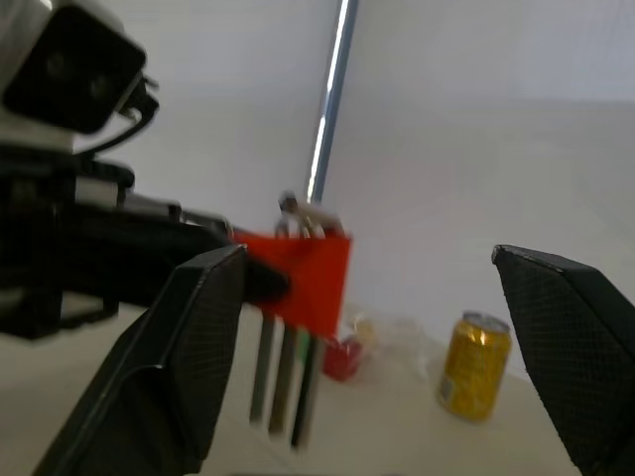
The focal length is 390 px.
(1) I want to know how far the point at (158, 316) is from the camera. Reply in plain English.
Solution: The z-distance from the camera to the point at (158, 316) is 6.5 centimeters.
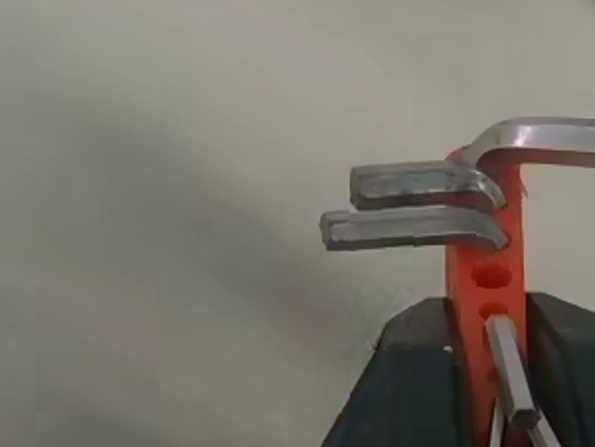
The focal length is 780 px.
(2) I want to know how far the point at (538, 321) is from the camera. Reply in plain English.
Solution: The z-distance from the camera to the point at (538, 321) is 8.4 centimeters.
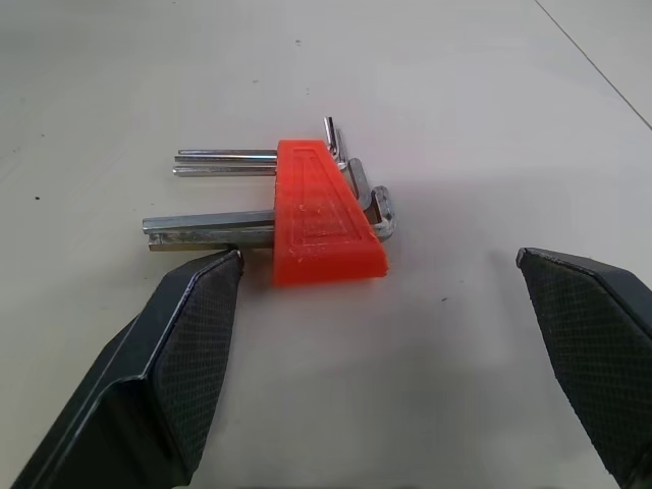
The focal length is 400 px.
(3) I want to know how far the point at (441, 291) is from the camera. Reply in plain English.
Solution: The z-distance from the camera to the point at (441, 291) is 10.8 centimeters.
